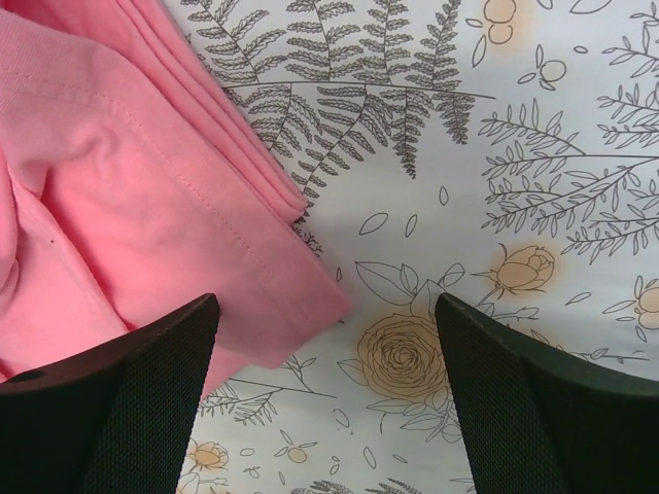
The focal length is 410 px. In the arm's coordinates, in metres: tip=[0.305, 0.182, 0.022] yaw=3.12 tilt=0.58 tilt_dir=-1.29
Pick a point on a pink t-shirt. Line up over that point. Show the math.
Pink t-shirt: at (124, 196)
Spot straight below the gripper: (327, 300)
Gap right in the image ≈ -0.079 m
Gap up in the image ≈ 0.037 m
Image right, in the arm's axes = (cos(yaw), sin(yaw)) = (cos(3.12), sin(3.12)) = (-1.000, 0.022)
Image up, in the arm's axes = (-sin(yaw), cos(yaw)) = (-0.022, -1.000)
Move = gap right · image right + gap up · image up = -0.079 · (-1.000, 0.022) + 0.037 · (-0.022, -1.000) = (0.078, -0.039) m
Goal = tip + move = (0.305, 0.182) + (0.078, -0.039) = (0.383, 0.143) m
Distance to move = √(0.078² + (-0.039)²) = 0.087 m
Lined up already (within 0.02 m)? 0.087 ≥ 0.02, so no
